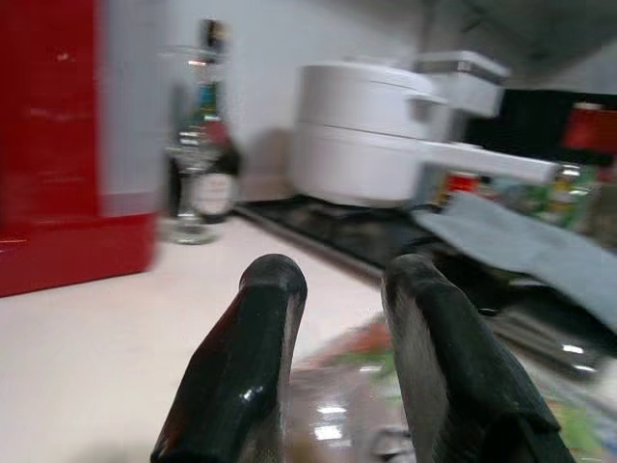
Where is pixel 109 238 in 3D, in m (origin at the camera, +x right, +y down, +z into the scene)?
(-0.160, 0.006, 0.312)

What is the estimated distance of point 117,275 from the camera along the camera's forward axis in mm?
329

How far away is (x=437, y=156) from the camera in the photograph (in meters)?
0.523

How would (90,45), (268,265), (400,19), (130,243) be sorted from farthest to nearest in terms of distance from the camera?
(400,19) > (130,243) > (90,45) > (268,265)

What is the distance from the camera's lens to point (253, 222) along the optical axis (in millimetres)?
521

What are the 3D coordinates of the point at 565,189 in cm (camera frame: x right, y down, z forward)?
(45.5, -7.4, 68.6)

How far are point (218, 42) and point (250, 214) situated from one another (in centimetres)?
21.2

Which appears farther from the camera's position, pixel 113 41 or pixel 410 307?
pixel 113 41

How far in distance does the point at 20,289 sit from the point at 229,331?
0.292 metres

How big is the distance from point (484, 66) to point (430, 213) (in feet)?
1.853

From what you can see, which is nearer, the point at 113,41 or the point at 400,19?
the point at 113,41

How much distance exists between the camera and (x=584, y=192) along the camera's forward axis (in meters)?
0.708

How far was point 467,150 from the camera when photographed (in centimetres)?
51.2

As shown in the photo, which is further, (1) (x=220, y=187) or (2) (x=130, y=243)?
(1) (x=220, y=187)

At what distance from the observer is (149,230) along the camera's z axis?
0.335 m

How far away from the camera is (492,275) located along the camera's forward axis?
380 millimetres

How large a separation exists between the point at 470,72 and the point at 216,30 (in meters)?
0.602

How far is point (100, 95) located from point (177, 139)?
0.488ft

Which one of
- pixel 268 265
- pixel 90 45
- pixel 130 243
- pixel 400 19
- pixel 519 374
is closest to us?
pixel 519 374

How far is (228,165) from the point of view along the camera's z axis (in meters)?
0.481

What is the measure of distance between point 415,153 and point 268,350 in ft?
1.589

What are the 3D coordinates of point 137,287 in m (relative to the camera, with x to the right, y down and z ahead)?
(-0.141, 0.047, 0.321)

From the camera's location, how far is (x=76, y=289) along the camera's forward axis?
0.304 meters
